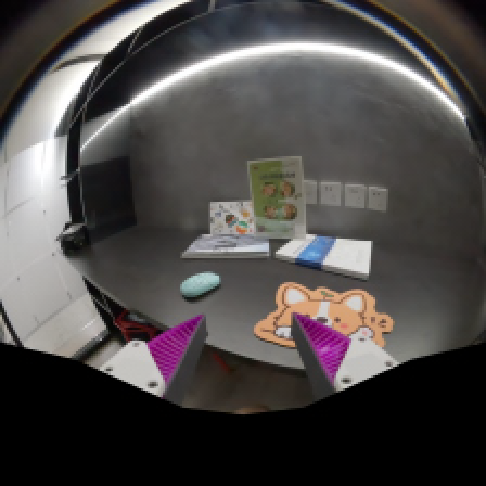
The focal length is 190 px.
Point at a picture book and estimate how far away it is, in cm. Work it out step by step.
Pixel: (276, 194)
Edge pixels: (274, 160), (281, 238)
Size in pixels = √((281 − 274)² + (238 − 160)²) = 78 px
True size ≈ 30.3 cm
Depth = focal length × true size / size in pixels = 190 × 30.3 / 78 = 73.8 cm
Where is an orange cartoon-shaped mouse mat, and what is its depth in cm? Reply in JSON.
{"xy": [326, 317], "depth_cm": 32.5}
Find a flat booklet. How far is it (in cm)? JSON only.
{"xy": [228, 220], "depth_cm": 84.5}
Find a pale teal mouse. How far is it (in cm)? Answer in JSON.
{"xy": [200, 285], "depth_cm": 43.5}
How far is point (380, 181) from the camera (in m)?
0.571
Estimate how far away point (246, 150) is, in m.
0.759
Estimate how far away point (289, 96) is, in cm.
59.7
